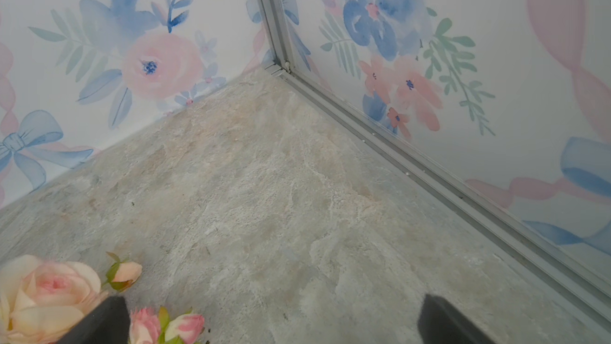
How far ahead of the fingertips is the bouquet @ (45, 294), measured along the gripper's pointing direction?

That'd be 4 inches.

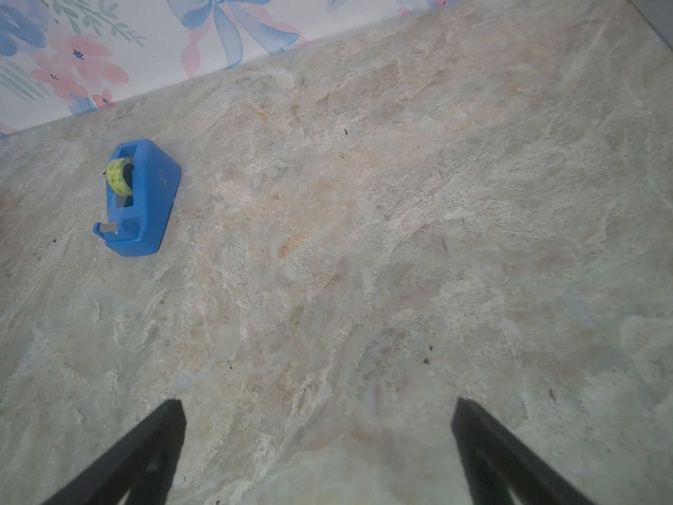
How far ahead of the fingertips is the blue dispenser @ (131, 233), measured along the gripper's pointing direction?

That'd be 8 inches.

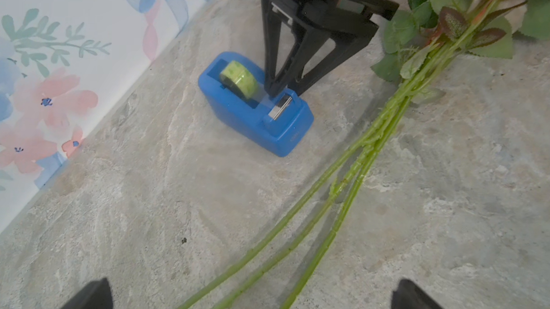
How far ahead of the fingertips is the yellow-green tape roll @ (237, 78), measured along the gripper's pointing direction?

That'd be 8 inches.

